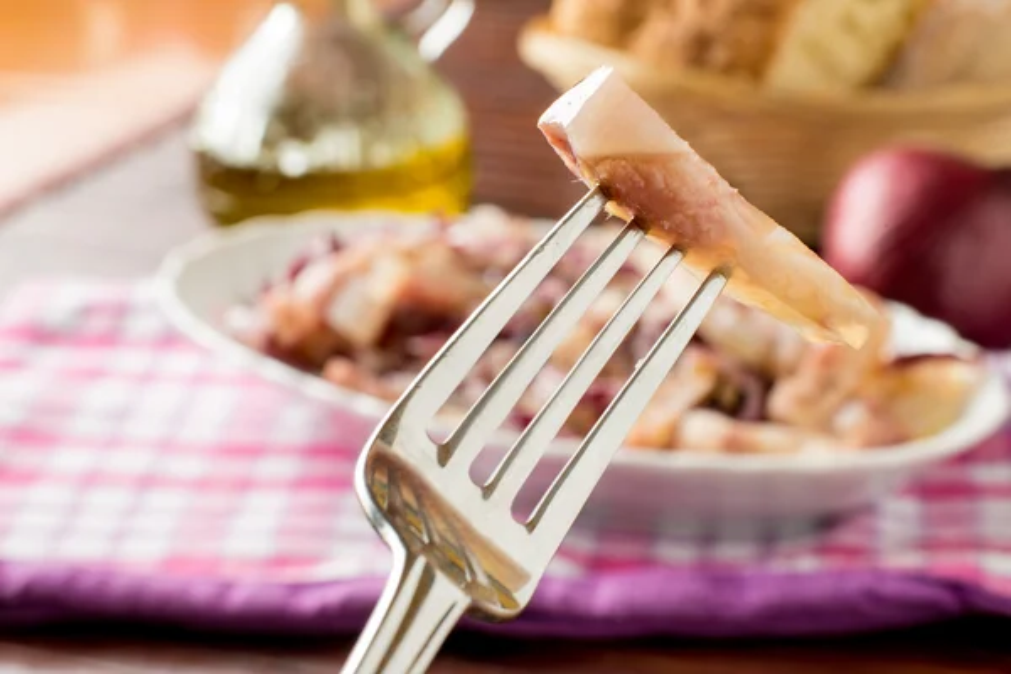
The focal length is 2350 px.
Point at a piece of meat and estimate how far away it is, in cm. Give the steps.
Position in the image: (698, 209)
Edges: (560, 98), (863, 341)
Span in the image = √((863 − 560)² + (341 − 98)²) = 388 px
True span ≈ 6.2 cm
Distance from the camera = focal length × true span / span in the image = 2350 × 6.2 / 388 = 37.6 cm
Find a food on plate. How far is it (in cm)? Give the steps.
Position in the image: (696, 403)
Edges: (231, 309), (959, 410)
Span in the image = √((959 − 231)² + (410 − 309)²) = 735 px
True span ≈ 18.8 cm
Distance from the camera = focal length × true span / span in the image = 2350 × 18.8 / 735 = 60.1 cm
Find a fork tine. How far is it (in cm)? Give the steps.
Position in the image: (619, 420)
Edges: (538, 541), (723, 272)
Span in the image = √((723 − 538)² + (541 − 272)²) = 326 px
True span ≈ 5.2 cm
Distance from the camera = focal length × true span / span in the image = 2350 × 5.2 / 326 = 37.5 cm
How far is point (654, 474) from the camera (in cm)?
52.4
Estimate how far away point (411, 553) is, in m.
0.35
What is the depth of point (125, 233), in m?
0.80
